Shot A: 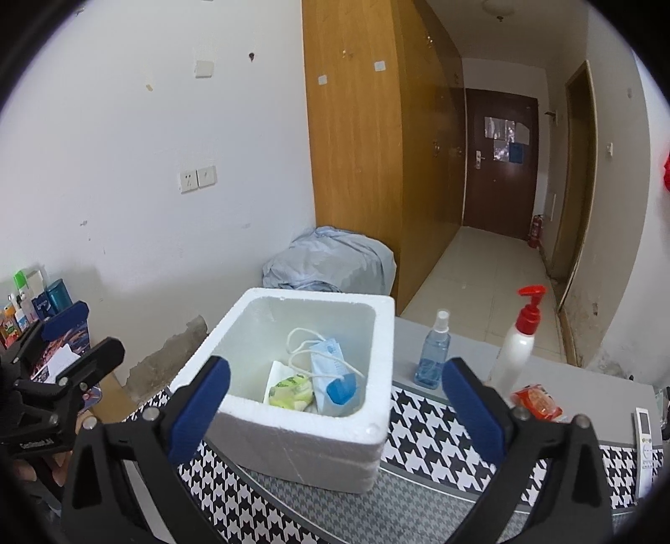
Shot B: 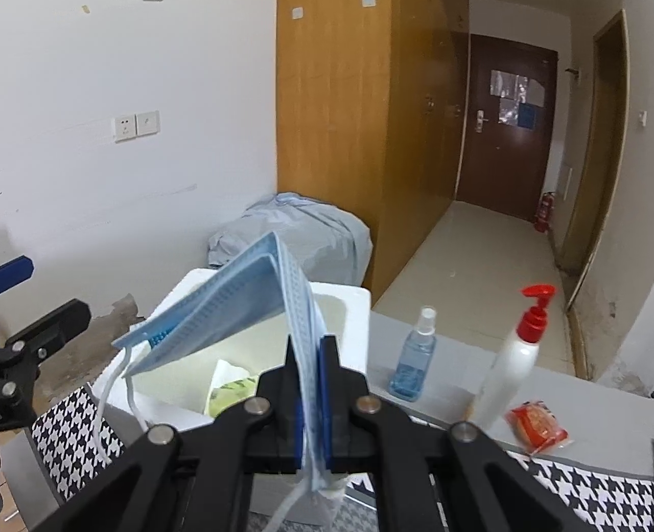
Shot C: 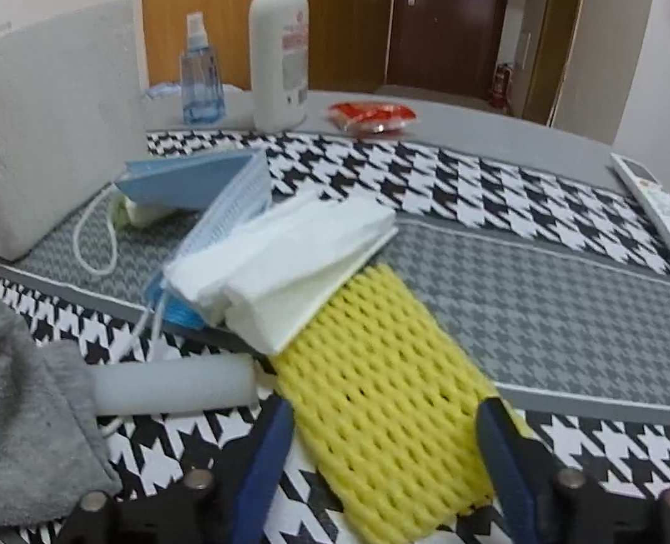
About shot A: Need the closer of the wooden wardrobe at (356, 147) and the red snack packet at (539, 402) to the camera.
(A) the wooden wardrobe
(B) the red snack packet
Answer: B
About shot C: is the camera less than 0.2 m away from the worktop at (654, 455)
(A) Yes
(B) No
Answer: A
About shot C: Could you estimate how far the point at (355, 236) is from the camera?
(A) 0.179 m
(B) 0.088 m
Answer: A
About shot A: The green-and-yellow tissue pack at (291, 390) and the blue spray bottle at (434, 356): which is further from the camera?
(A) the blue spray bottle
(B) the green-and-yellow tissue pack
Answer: A
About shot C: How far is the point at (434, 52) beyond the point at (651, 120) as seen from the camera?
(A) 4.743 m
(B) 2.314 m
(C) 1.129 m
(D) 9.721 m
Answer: B
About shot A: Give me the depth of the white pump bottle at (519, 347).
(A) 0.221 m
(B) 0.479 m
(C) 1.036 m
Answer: A
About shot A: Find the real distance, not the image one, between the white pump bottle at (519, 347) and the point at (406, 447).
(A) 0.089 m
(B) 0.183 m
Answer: B
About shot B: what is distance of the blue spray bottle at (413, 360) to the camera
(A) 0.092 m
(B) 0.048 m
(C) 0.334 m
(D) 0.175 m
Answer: C
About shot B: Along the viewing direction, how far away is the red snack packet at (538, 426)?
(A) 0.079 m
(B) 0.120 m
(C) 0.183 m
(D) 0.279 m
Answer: D
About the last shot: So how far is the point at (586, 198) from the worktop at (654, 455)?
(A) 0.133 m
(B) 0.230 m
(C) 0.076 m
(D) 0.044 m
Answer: B
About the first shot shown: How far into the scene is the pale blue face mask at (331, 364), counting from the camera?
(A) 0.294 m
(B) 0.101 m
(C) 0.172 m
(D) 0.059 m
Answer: A
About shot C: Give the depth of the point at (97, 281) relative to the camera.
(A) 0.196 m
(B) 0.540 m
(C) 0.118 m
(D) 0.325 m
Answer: A
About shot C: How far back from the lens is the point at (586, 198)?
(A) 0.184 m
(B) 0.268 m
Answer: B
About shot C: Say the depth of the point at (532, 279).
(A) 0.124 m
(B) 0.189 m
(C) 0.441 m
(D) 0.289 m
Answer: B
